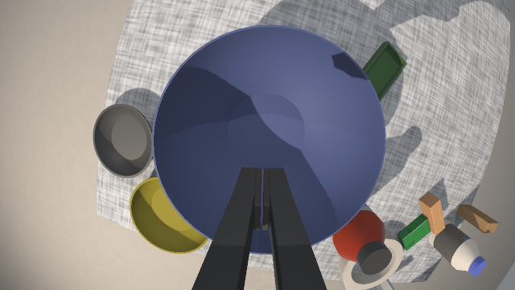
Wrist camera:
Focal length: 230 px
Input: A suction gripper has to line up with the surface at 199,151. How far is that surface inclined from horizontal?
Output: about 55°
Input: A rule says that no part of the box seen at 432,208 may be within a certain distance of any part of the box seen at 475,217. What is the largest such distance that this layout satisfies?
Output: about 0.058 m
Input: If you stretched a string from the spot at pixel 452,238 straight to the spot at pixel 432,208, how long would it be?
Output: about 0.082 m
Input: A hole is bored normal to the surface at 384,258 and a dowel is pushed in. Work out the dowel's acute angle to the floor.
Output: about 90°
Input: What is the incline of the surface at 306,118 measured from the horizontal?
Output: about 40°
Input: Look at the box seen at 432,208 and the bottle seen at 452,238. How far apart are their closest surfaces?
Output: about 0.016 m
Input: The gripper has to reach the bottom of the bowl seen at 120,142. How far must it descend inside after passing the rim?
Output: about 0.018 m
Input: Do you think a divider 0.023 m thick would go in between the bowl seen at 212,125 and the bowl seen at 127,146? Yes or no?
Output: yes
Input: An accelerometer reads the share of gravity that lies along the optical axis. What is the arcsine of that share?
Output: about 77°
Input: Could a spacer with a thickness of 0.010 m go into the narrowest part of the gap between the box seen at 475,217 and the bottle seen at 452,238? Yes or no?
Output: yes
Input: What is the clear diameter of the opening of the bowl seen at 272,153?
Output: about 0.182 m
